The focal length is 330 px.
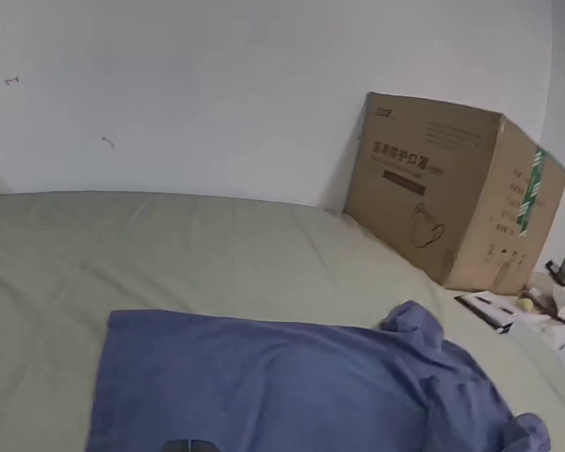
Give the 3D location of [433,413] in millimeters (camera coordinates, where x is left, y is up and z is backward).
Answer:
(-224, -237, -385)

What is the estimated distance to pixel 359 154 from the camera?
1.333m

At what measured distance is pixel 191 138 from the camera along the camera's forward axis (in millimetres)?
1080

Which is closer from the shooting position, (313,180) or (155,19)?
(155,19)

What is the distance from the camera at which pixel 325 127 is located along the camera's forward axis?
125.4 centimetres

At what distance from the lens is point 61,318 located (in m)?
0.368

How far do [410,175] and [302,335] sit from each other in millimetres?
774

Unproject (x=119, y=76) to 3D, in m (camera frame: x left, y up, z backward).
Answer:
(0.476, 0.506, -0.915)

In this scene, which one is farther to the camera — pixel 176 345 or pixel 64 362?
pixel 176 345

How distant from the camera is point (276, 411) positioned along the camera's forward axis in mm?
327

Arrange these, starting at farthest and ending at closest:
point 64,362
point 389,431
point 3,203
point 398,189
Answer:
1. point 398,189
2. point 3,203
3. point 389,431
4. point 64,362

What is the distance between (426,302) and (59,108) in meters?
1.175

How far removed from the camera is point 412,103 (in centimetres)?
105.7

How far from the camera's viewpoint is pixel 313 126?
1233 mm

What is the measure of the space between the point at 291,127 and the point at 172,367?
3.345 feet

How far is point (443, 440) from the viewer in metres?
0.338

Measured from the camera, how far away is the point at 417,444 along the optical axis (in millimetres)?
331

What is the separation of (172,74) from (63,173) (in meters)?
0.490

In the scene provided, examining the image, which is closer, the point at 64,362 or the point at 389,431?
the point at 64,362

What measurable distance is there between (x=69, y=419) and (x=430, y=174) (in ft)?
3.472

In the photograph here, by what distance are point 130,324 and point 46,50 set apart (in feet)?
3.141

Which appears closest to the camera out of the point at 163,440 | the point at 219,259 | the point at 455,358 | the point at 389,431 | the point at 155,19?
the point at 163,440

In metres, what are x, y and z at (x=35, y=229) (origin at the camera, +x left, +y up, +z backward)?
(0.561, 0.017, -0.621)
